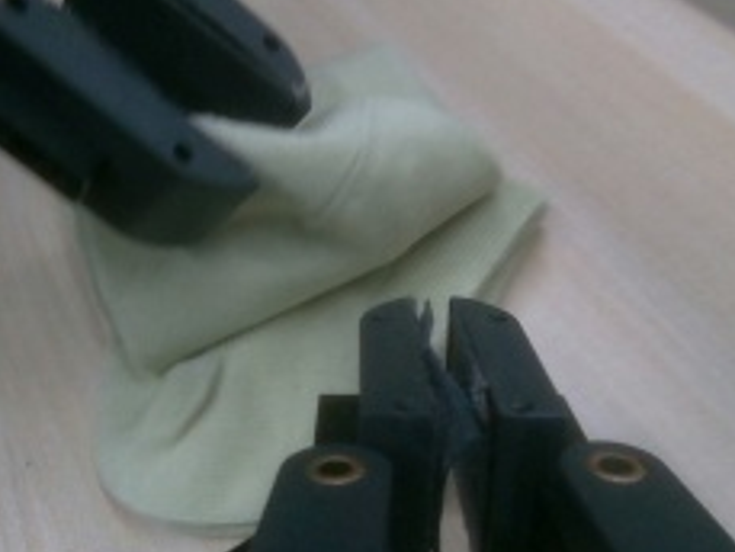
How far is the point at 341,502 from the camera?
5.9cm

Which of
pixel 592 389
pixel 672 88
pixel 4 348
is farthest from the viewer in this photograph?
pixel 672 88

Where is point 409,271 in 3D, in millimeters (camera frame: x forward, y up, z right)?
(143, 1, 9)

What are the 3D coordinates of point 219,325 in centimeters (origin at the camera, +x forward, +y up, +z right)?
(14.0, -1.0, -3.0)

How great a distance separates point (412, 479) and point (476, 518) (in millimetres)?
11

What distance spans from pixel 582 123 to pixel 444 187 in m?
0.05

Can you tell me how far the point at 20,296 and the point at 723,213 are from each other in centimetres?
15.6

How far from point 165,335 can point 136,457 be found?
0.95 inches

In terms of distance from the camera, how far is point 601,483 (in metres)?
0.06

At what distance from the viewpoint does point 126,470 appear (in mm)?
131

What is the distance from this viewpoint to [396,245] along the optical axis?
0.14 m

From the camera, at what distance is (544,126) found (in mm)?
170

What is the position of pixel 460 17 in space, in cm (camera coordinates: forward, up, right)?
(19.8, 7.2, 2.6)

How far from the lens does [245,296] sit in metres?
0.14

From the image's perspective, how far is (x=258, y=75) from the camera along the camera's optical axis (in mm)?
131

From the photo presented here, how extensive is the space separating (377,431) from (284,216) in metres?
0.07

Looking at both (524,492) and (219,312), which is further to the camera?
(219,312)

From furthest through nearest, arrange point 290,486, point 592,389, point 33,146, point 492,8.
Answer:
point 492,8, point 592,389, point 33,146, point 290,486

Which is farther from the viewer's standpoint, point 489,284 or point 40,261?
point 40,261

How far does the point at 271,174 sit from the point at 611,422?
7.6cm

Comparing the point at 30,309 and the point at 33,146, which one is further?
the point at 30,309

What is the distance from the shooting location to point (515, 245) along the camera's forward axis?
0.15 m

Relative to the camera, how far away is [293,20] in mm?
206
